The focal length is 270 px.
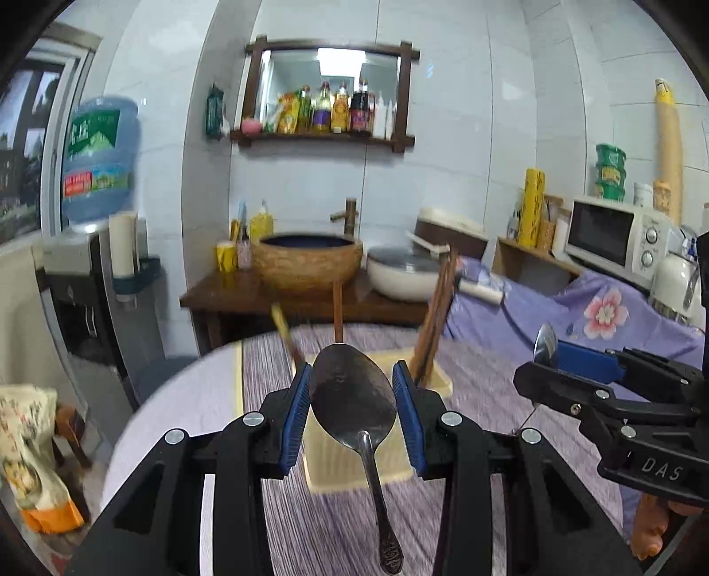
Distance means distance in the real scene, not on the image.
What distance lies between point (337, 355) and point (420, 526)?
0.262m

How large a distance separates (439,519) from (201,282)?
0.970m

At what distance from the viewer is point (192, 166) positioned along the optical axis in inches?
27.58

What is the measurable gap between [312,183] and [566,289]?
1067 millimetres

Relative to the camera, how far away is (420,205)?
113.6 cm

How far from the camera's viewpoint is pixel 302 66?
0.865 m

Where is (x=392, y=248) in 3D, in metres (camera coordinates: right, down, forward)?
(0.135, -0.174, 0.936)

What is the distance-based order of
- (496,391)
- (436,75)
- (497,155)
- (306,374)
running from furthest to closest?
(497,155) → (436,75) → (496,391) → (306,374)

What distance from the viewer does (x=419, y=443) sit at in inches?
2.86

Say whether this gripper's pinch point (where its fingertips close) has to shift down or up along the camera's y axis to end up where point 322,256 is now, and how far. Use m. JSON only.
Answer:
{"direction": "up", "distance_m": 0.152}

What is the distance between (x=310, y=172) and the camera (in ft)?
3.460

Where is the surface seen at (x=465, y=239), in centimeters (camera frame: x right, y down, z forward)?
(41.9, -22.2, 95.1)

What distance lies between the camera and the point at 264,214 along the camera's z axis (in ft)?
3.443

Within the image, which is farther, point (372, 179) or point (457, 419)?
point (372, 179)

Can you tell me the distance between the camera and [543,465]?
5.2cm

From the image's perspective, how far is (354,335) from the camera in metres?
0.618

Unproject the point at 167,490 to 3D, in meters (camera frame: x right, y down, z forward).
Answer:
(-0.048, 0.050, 0.044)

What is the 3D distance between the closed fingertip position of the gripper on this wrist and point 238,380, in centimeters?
36.7

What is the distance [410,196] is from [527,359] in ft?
2.669

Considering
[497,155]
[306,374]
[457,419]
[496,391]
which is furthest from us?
[497,155]

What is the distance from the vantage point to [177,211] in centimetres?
69.6

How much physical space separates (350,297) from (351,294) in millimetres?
28

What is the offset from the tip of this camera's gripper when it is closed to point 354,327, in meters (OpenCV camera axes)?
(0.001, 0.036, 0.523)

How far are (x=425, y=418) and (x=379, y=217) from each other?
3.733 feet

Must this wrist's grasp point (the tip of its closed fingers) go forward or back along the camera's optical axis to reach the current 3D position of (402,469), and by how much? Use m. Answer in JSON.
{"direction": "forward", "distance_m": 0.147}

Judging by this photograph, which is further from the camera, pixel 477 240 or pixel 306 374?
pixel 477 240

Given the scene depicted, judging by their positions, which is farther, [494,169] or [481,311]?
[494,169]
